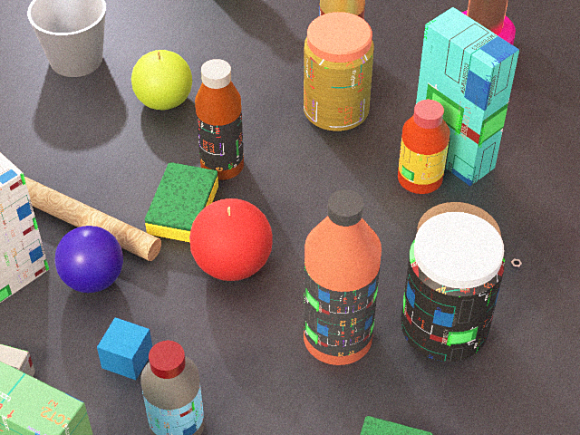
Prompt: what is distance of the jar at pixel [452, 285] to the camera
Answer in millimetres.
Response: 970

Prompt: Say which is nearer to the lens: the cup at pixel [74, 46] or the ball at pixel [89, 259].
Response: ball

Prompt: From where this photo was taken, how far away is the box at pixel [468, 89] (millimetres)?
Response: 1120

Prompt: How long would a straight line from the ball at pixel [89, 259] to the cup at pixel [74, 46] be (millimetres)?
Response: 319

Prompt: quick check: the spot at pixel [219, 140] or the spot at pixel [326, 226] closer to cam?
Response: spot at pixel [326, 226]

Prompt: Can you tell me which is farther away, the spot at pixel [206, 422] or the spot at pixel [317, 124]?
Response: spot at pixel [317, 124]

